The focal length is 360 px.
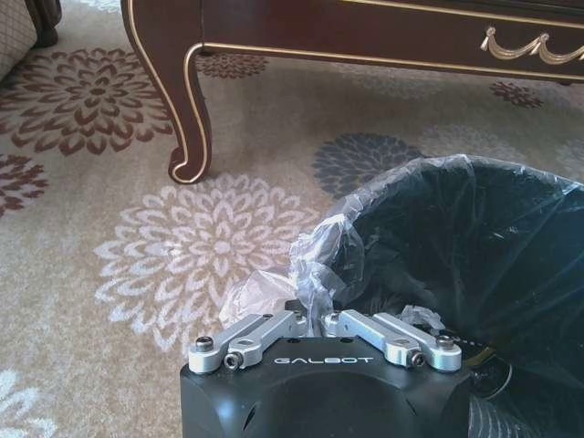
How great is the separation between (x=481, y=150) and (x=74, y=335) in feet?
3.71

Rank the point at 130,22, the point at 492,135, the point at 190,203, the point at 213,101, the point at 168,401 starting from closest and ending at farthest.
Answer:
the point at 168,401, the point at 130,22, the point at 190,203, the point at 213,101, the point at 492,135

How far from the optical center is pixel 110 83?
3.504ft

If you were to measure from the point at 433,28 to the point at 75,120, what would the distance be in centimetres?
86.6

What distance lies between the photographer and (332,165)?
942 millimetres

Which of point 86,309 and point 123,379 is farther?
point 86,309

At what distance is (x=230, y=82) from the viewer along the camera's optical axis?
1170mm

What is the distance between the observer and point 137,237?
27.58 inches

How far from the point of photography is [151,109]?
1002 mm

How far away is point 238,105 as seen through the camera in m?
1.08

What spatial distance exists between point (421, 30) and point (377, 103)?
592 mm

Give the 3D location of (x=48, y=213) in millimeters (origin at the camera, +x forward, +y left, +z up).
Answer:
(710, 486, 20)

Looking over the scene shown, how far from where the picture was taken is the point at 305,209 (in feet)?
2.68

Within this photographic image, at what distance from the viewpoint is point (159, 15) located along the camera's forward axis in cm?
56.1

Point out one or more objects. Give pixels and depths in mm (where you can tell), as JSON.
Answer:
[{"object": "clear liner", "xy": [321, 265]}, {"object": "curved table leg", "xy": [187, 100], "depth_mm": 674}, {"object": "bin", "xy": [474, 255]}]

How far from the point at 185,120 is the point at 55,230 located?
327 millimetres

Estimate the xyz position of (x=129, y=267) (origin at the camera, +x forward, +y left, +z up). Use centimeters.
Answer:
(65.2, 29.9, -8.0)

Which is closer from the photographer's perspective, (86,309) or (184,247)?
(86,309)
